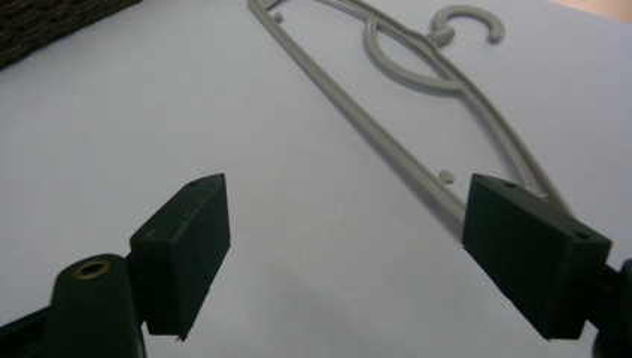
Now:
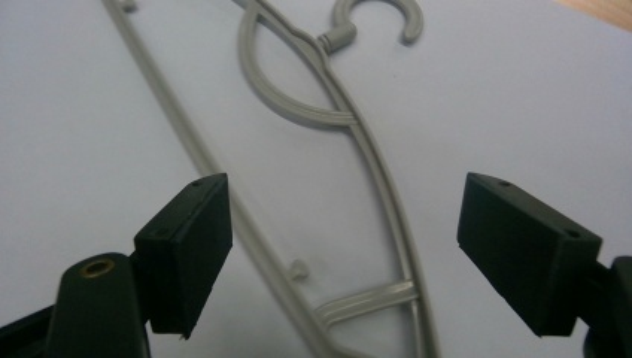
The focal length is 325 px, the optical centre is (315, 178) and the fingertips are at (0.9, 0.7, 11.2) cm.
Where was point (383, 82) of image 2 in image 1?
[481, 66]
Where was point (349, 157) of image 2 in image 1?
[463, 113]
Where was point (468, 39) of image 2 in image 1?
[541, 40]
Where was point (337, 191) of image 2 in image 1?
[460, 132]
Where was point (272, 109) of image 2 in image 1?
[396, 82]
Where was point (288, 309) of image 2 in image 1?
[443, 207]
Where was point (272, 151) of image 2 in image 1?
[403, 107]
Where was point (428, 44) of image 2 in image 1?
[509, 43]
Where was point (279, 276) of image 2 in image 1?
[431, 181]
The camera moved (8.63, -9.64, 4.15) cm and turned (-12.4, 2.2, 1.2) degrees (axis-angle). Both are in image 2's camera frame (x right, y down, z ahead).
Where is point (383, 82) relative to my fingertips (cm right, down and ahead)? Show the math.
Same point in image 1: (481, 66)
Lens distortion: small
Without the rotation = (481, 66) rotated by (12.4, -2.2, -1.2) degrees = (479, -21)
Shift in y = -21 - 82 = -103 px
Pixels from centre = -21 - 178 = -199 px
Depth = (focal length * move down - pixels from centre * move ahead) / shift = (325 * (-9.64) - (-199) * 4.15) / (-103) = (-3133 - (-825.85)) / (-103) = -2307.15 / (-103) = 22.4 cm
Right of the camera = (x - centre x) * depth / focal length = (383 - 315) * 22.4 / 325 = 4.7 cm
Down from the camera = (y - centre y) * depth / focal length = (82 - 178) * 22.4 / 325 = -6.6 cm
Offset = (right, down, depth) - fingertips = (4.7, -6.6, 22.4) - (0.9, 0.7, 11.2) = (3.8, -7.3, 11.2) cm
Between the fingers? no
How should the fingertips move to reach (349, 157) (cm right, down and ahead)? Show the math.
Same point in image 1: (463, 113)
Lens distortion: small
Without the rotation = (463, 113) rotated by (12.4, -2.2, -1.2) degrees = (456, 34)
Shift in y = 34 - 157 = -123 px
Pixels from centre = 34 - 178 = -144 px
Depth = (focal length * move down - pixels from centre * move ahead) / shift = (325 * (-9.64) - (-144) * 4.15) / (-123) = (-3133 - (-597.6)) / (-123) = -2535.4 / (-123) = 20.6 cm
Right of the camera = (x - centre x) * depth / focal length = (349 - 315) * 20.6 / 325 = 2.2 cm
Down from the camera = (y - centre y) * depth / focal length = (157 - 178) * 20.6 / 325 = -1.3 cm
Offset = (right, down, depth) - fingertips = (2.2, -1.3, 20.6) - (0.9, 0.7, 11.2) = (1.3, -2.0, 9.4) cm
Between the fingers? no
